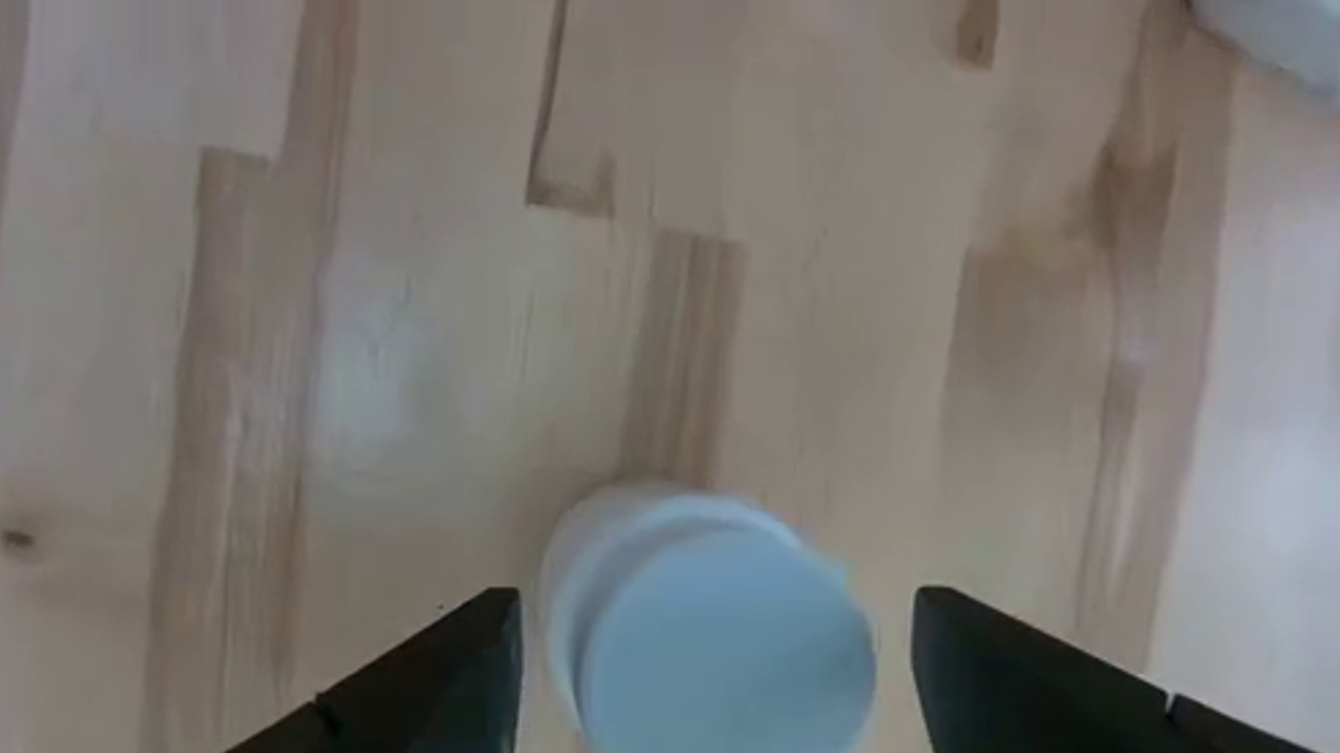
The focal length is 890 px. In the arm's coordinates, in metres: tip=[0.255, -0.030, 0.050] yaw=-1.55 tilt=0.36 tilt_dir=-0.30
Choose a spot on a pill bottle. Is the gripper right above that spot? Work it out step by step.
Pill bottle: at (702, 667)
Where the gripper would land: (744, 638)
Gap right in the image ≈ -0.007 m
Gap up in the image ≈ -0.001 m
Image right, in the arm's axes = (cos(yaw), sin(yaw)) = (cos(-1.55), sin(-1.55)) = (0.021, -1.000)
Image up, in the arm's axes = (-sin(yaw), cos(yaw)) = (1.000, 0.021)
Move = gap right * image right + gap up * image up = -0.007 * (0.021, -1.000) + (-0.001) * (1.000, 0.021) = (-0.001, 0.007) m
New position = tip + move = (0.255, -0.030) + (-0.001, 0.007) = (0.254, -0.023) m
Distance to move = sqrt((-0.001)^2 + 0.007^2) = 0.007 m
Lined up (within 0.02 m)? 0.007 < 0.02, so yes
